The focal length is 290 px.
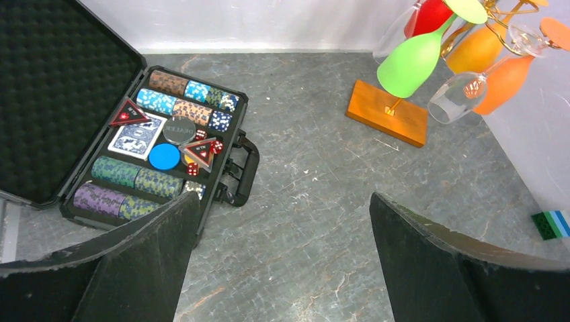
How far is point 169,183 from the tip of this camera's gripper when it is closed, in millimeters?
377

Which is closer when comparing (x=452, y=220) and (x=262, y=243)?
(x=262, y=243)

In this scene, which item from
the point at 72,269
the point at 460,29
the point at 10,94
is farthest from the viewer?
the point at 460,29

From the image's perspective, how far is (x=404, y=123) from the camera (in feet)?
2.405

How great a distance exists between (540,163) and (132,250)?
99.3cm

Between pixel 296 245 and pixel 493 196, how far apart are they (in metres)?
0.533

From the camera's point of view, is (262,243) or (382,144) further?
(382,144)

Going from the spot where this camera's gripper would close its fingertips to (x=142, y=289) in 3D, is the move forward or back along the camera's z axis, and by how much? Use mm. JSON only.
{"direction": "back", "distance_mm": 61}

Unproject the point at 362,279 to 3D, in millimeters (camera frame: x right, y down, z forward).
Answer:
(138, 222, 545)

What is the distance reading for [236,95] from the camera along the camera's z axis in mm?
591

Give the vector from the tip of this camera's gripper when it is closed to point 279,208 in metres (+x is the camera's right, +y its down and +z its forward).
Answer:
(-0.017, 0.073, 0.420)

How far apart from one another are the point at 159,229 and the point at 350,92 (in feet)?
2.389

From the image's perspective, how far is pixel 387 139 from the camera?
0.721m

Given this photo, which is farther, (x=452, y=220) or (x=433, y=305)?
(x=452, y=220)

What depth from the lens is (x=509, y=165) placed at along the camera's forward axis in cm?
78.8

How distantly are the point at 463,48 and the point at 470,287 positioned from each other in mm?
680

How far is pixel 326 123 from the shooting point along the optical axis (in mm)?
696

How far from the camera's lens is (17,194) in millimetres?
404

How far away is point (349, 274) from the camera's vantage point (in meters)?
0.544

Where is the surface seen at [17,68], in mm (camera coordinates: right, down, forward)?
(-397, -137, 420)

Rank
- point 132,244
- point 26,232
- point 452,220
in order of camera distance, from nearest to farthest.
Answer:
point 132,244
point 26,232
point 452,220

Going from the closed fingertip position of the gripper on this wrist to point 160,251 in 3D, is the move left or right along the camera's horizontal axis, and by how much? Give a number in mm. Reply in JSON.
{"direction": "left", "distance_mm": 43}

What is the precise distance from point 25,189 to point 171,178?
7.75 inches

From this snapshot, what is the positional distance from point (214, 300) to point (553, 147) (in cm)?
88.4

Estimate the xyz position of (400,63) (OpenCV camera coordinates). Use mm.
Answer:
(193, -171, 500)

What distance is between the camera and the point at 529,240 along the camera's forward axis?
2.246 ft

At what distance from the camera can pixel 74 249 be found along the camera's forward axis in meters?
0.079
